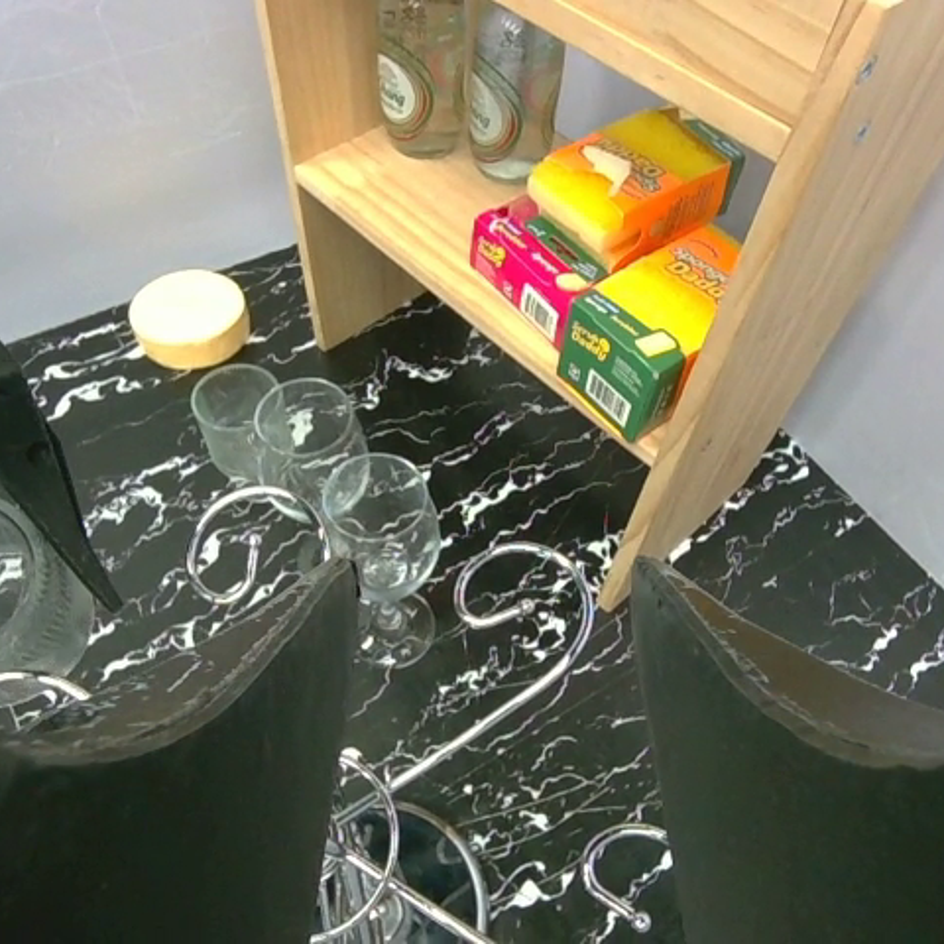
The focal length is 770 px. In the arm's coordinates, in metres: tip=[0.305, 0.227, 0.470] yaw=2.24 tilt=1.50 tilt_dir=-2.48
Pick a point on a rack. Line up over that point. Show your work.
Rack: pixel (854, 93)
Going straight down, the gripper lands at: (445, 907)
Offset right in the image ≈ 0.130 m
Offset up in the image ≈ 0.200 m
Image right, in the arm's axes = (cos(yaw), sin(yaw)) = (cos(2.24), sin(2.24)) = (-0.620, 0.784)
Image up, in the arm's axes = (-sin(yaw), cos(yaw)) = (-0.784, -0.620)
Move = offset right × image right + offset up × image up = 0.130 × (-0.620, 0.784) + 0.200 × (-0.784, -0.620) = (-0.237, -0.022) m
Goal = tip + move = (0.305, 0.227) + (-0.237, -0.022) = (0.068, 0.205) m
Length of the move = √((-0.237)² + (-0.022)²) = 0.238 m
Lined up before the move (within 0.02 m)? 0.238 ≥ 0.02, so no
